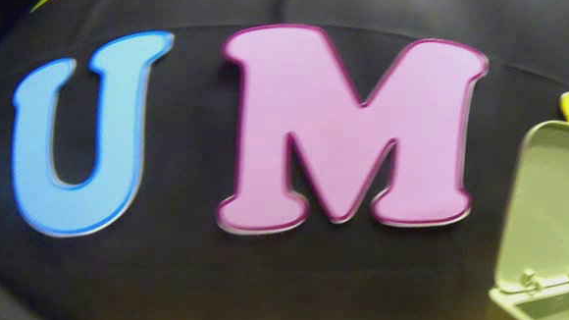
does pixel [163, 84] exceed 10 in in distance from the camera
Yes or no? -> Yes
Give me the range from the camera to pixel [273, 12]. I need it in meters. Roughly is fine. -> Pixel [273, 12] sits about 0.41 m away.
